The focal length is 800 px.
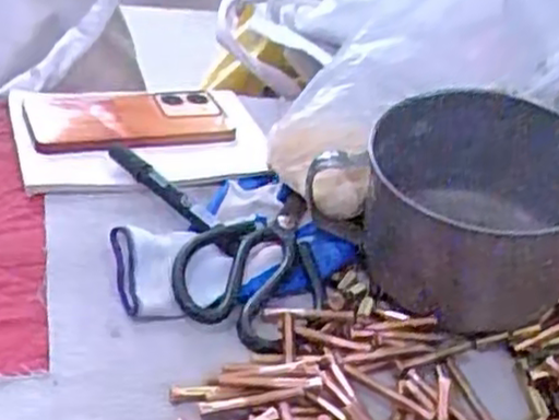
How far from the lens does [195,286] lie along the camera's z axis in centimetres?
49.9

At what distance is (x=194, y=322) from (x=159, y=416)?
0.246ft

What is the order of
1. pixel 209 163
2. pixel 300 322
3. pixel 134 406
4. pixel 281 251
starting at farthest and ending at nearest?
pixel 209 163 → pixel 281 251 → pixel 300 322 → pixel 134 406

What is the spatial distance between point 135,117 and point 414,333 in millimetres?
281

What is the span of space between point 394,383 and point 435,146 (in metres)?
0.166

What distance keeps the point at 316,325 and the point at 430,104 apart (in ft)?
0.534

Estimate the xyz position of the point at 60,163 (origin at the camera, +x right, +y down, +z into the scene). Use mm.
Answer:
(-158, -34, 569)

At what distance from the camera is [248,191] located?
0.572m

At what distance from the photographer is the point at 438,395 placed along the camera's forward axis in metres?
0.445

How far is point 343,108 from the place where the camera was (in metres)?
0.528

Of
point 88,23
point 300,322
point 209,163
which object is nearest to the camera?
point 300,322

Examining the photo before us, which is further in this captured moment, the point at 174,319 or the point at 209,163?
the point at 209,163

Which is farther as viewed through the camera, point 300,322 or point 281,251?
point 281,251

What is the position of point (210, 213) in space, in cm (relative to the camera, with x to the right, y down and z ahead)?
(-4.9, 0.3, 55.7)

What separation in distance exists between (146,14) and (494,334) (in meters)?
1.225

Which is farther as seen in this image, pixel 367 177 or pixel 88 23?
pixel 88 23

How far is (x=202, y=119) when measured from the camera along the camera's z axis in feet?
2.060

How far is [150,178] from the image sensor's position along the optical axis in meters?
0.565

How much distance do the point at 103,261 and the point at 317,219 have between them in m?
0.146

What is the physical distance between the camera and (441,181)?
54.8cm

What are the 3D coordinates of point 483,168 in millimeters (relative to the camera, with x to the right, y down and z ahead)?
(134, -27, 535)

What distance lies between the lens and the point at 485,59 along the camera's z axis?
1.745ft

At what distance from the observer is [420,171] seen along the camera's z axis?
0.547 meters
